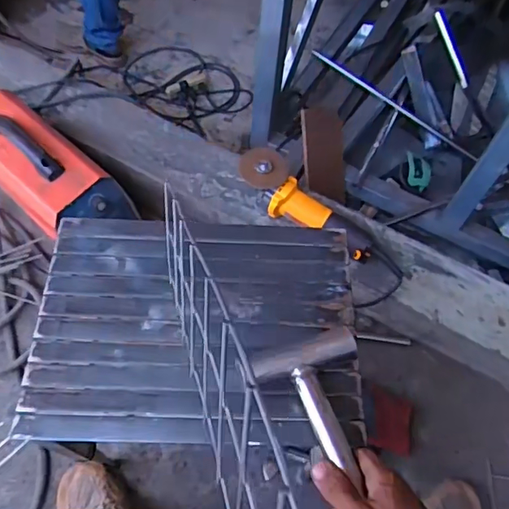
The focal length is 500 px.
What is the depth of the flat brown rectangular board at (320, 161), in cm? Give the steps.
Opposite edges: (320, 107), (325, 196)
True span: about 21.7 cm
Span in pixels = sqrt((325 - 320)^2 + (196 - 107)^2) = 89 px
Depth = focal length * true span / span in pixels = 500 * 21.7 / 89 = 121.9 cm
